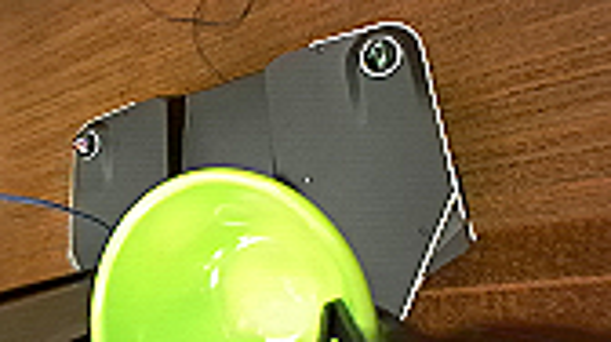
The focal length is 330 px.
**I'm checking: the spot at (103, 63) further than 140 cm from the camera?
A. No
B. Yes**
A. No

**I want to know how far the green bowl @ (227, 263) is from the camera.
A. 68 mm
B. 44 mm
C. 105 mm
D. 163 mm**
D. 163 mm

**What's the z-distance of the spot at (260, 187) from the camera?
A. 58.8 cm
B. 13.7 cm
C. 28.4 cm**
B. 13.7 cm

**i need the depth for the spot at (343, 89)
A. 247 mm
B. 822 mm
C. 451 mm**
C. 451 mm

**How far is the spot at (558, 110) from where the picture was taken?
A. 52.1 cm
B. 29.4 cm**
A. 52.1 cm

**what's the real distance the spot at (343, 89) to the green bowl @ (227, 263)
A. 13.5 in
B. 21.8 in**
A. 13.5 in

